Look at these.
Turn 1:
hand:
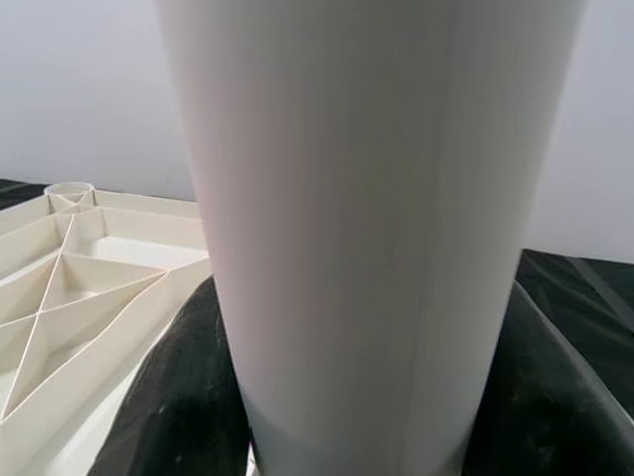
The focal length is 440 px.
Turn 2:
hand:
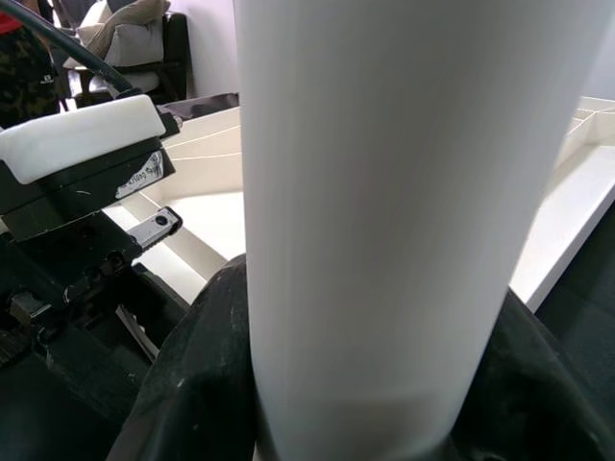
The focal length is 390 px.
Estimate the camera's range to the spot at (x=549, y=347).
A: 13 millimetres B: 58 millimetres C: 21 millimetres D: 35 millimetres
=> B
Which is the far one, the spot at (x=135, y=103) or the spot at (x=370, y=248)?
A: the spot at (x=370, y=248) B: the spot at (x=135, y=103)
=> B
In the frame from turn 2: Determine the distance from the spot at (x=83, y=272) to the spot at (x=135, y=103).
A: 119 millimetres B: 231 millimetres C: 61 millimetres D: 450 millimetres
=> C
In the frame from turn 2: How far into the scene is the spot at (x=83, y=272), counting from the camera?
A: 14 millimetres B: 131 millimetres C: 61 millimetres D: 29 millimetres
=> B
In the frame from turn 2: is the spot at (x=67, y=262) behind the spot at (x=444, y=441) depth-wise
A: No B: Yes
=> B
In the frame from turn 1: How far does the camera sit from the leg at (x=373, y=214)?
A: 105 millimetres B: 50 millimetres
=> B
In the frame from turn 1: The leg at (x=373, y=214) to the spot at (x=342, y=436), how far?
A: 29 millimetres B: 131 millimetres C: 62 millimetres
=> A
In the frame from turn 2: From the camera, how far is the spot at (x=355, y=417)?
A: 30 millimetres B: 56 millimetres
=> B
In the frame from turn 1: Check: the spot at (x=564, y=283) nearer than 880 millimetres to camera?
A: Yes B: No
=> A
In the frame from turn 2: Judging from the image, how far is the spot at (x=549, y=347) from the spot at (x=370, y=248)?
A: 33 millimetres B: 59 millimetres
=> A
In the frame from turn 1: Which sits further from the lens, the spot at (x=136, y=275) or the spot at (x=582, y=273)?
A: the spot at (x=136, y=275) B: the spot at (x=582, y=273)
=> B
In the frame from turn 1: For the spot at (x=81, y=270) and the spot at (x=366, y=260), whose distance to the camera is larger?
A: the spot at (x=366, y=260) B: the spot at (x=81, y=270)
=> B
